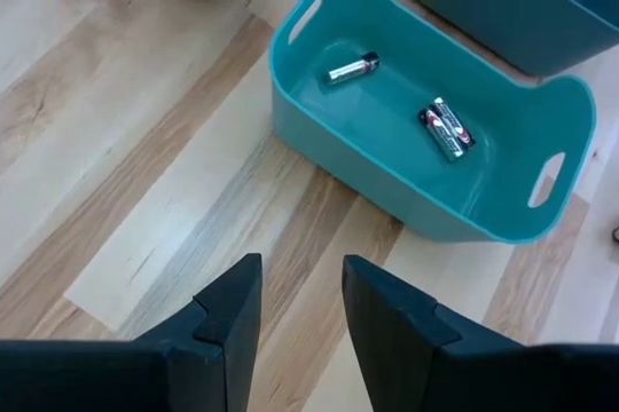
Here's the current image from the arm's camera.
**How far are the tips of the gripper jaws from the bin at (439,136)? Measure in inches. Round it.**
9 in, roughly.

